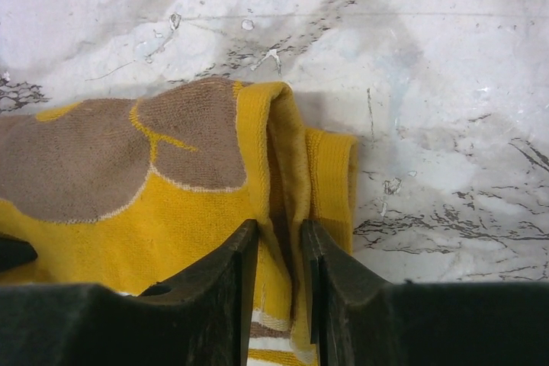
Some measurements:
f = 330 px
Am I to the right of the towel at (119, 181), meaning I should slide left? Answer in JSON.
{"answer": true}

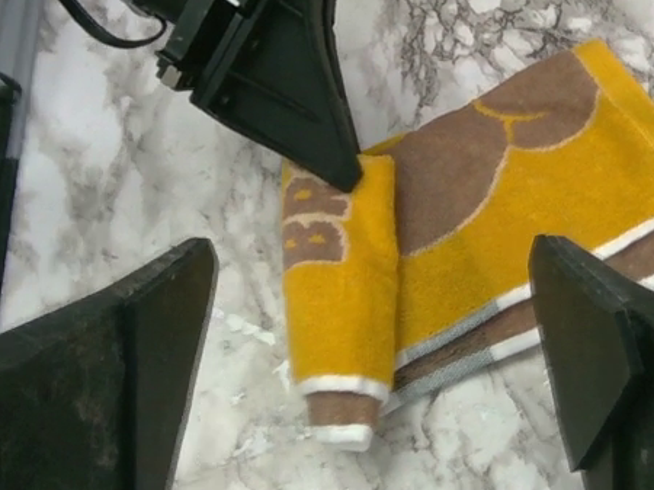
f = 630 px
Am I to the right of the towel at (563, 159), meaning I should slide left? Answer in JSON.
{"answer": false}

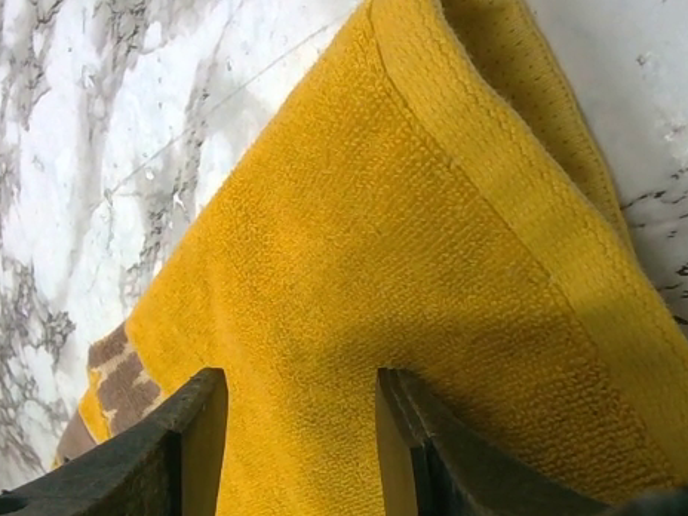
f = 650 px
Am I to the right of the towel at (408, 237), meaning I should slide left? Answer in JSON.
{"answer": false}

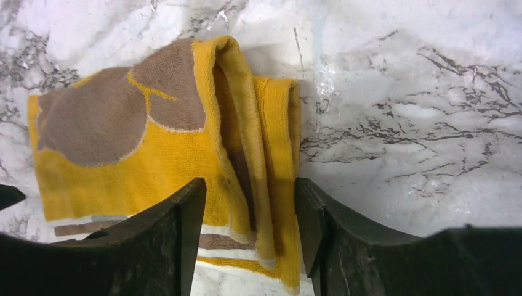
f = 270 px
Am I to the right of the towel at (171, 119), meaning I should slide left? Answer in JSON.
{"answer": true}

